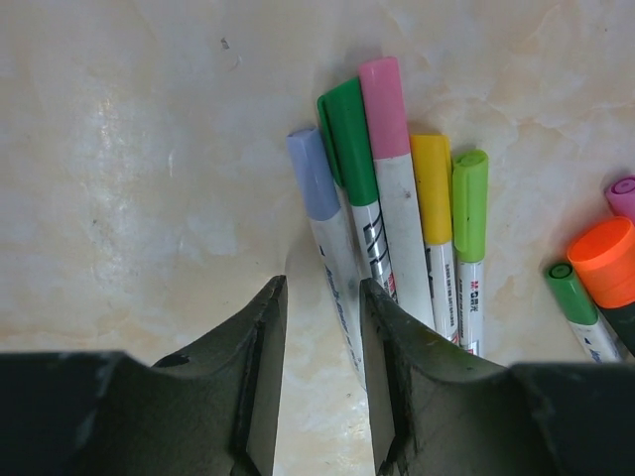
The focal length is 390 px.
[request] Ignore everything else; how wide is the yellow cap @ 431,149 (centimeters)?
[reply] 1.2
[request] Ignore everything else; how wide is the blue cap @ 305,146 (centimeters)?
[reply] 1.2
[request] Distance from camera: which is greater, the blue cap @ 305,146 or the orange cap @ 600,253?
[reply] orange cap
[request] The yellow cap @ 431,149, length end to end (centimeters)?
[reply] 4.0
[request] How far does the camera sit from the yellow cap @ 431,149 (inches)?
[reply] 5.1
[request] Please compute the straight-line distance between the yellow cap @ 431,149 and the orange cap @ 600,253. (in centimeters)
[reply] 8.1
